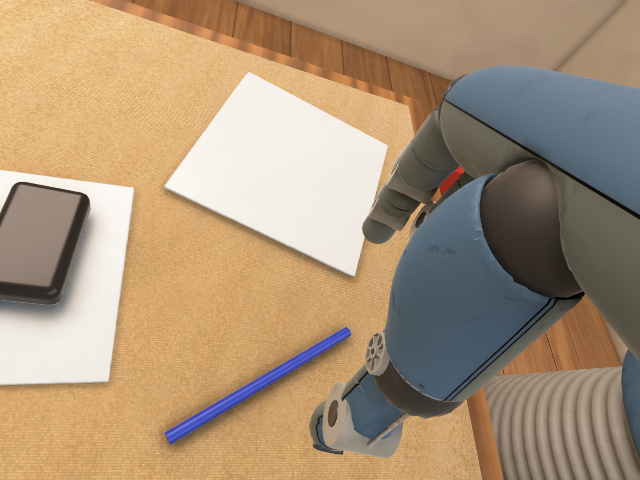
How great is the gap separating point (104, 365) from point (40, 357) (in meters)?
0.052

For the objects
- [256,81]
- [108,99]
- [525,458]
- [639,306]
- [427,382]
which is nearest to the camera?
[639,306]

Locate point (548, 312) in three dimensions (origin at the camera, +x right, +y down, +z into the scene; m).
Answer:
(0.061, 0.019, 0.112)

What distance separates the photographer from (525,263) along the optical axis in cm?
10.5

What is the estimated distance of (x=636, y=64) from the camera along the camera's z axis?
1984 millimetres

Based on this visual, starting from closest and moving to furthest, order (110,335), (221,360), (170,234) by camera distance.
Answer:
(110,335)
(221,360)
(170,234)

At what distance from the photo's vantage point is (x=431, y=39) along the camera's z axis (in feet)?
7.423

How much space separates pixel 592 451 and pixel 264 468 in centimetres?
62.7

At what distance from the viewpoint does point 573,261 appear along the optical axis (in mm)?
94

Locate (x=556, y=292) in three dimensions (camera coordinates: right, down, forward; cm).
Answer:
(6.2, 1.4, 10.9)

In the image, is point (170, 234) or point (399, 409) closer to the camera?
point (399, 409)

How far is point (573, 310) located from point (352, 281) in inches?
67.81

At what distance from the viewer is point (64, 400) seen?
0.363 metres

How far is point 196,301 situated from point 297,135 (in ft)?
1.010

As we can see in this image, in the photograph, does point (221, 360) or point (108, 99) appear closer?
point (221, 360)

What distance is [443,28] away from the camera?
2.211m

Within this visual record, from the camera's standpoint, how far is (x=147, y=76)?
586 millimetres

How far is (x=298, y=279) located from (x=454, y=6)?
2134 mm

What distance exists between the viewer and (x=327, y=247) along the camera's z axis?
546 mm

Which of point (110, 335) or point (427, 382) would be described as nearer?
point (427, 382)

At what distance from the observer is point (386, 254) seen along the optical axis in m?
0.589

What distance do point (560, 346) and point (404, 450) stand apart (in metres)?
1.555

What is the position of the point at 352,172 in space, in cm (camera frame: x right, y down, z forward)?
(5.0, -10.3, 64.1)
